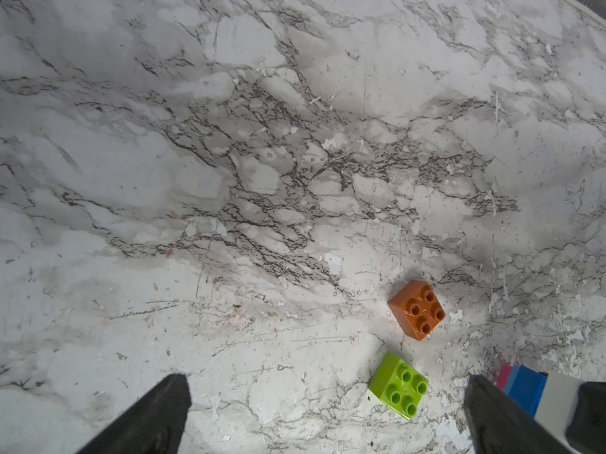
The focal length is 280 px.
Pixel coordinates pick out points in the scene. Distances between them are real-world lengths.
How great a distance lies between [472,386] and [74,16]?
282mm

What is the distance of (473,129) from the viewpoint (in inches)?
10.40

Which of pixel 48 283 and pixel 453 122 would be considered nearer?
pixel 48 283

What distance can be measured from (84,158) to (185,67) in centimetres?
8.6

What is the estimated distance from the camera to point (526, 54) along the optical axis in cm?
28.8

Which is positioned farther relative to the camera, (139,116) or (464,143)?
(464,143)

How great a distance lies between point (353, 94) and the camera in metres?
0.24

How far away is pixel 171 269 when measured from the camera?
0.20 metres

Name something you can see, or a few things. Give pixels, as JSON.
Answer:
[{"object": "light blue brick", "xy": [518, 383]}]

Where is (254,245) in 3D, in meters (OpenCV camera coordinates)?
(-0.034, 0.013, 0.208)

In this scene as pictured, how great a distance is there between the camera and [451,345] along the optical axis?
0.796ft

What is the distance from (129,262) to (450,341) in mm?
256

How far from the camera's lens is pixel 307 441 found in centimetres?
20.8

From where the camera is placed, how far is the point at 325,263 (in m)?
0.22

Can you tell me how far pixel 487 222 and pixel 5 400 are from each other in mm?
366

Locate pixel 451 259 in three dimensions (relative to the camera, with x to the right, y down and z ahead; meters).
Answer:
(0.134, 0.027, 0.248)

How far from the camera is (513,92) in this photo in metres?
0.28

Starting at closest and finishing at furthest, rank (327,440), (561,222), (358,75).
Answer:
(327,440)
(358,75)
(561,222)
